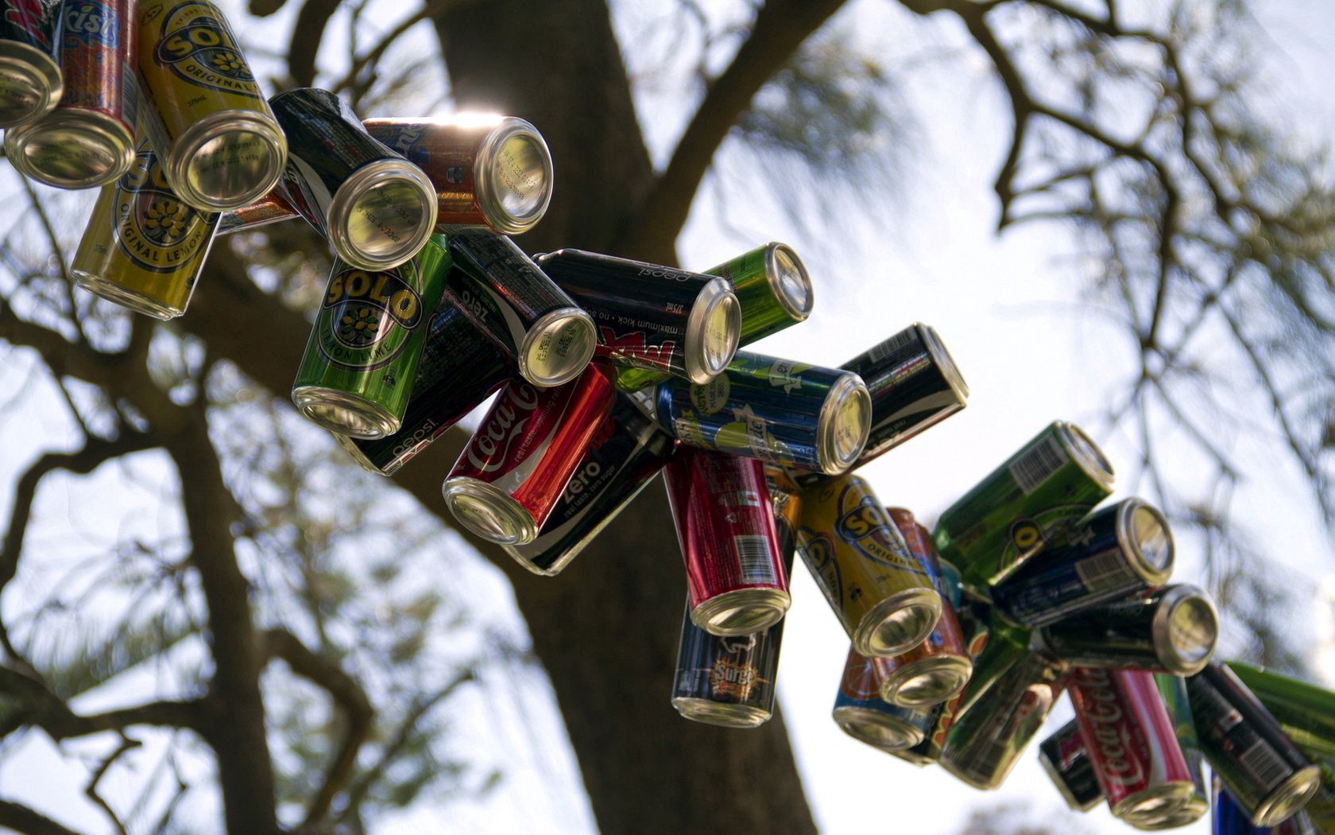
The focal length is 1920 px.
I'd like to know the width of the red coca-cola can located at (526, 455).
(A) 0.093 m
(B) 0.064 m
B
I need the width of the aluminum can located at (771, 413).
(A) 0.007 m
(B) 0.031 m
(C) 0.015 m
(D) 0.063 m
D
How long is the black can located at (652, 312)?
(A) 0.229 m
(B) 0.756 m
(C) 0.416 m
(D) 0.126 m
D
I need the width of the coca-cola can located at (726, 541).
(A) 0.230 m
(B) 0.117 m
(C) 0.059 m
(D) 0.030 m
C
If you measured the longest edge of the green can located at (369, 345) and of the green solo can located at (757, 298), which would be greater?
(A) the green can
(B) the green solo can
B
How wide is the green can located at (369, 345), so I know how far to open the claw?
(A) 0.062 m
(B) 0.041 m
A
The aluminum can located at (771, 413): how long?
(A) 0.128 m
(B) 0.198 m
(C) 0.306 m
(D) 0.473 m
A
